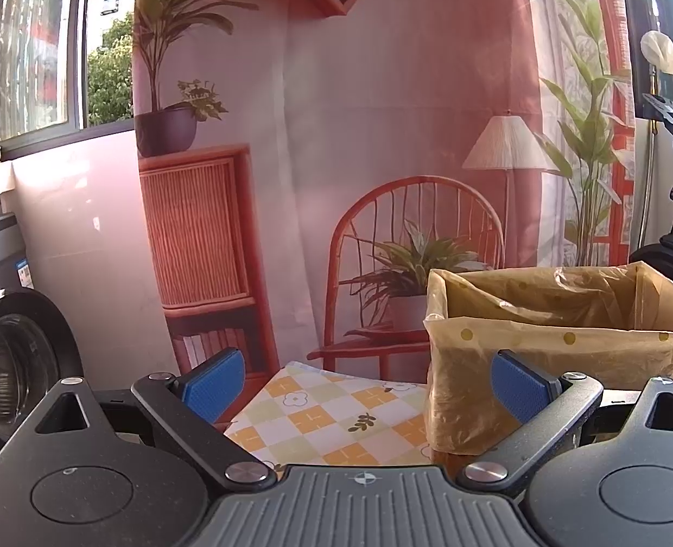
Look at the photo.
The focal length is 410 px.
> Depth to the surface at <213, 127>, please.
0.66 m
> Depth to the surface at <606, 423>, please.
0.08 m
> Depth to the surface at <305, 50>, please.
0.66 m
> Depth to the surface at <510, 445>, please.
0.07 m
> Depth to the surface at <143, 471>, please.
0.06 m
